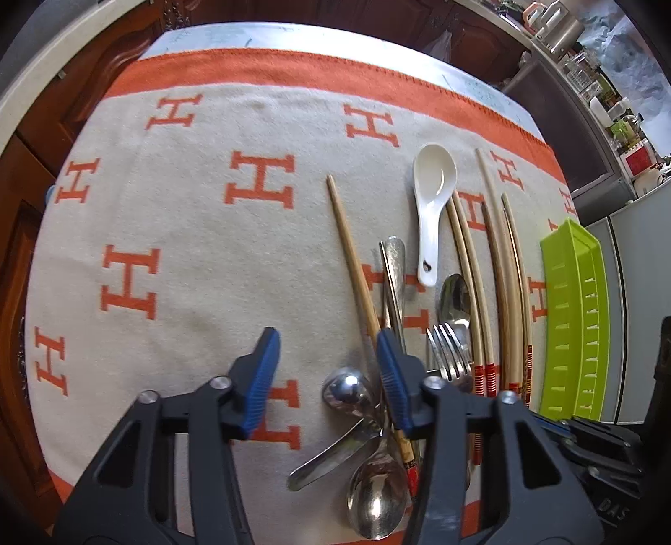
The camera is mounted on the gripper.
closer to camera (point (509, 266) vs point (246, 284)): Point (246, 284)
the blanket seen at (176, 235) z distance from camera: 141 millimetres
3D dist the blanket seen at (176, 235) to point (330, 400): 136 millimetres
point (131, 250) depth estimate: 131 millimetres
